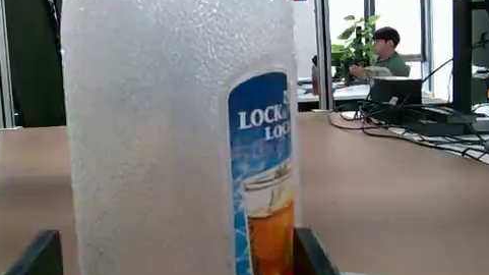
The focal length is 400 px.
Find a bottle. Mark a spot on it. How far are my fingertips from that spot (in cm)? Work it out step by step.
Where the fingertips would meet: pixel (181, 232), depth ≈ 15.6 cm
Bottle: pixel (177, 103), depth ≈ 11.5 cm
Ahead = object depth - fingertip depth = 11.5 - 15.6 = -4.1 cm
Right of the fingertips ≈ 0.1 cm
Down from the fingertips ≈ -5.2 cm
Distance = sqrt(ahead^2 + right^2 + down^2) = sqrt((-4.1)^2 + 0.1^2 + (-5.2)^2) = 6.6 cm
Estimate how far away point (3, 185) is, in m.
0.653
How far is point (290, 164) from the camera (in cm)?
13.1
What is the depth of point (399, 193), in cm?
51.7
